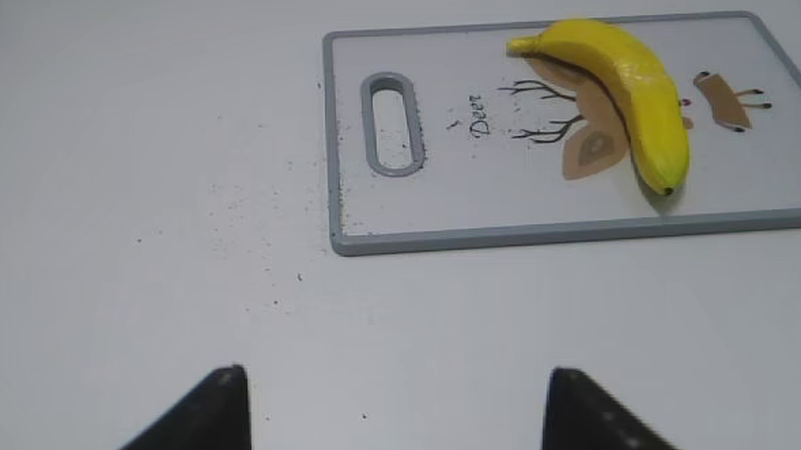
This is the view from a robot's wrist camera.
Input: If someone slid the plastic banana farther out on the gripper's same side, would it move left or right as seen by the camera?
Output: right
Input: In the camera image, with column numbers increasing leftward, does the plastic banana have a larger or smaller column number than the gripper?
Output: smaller
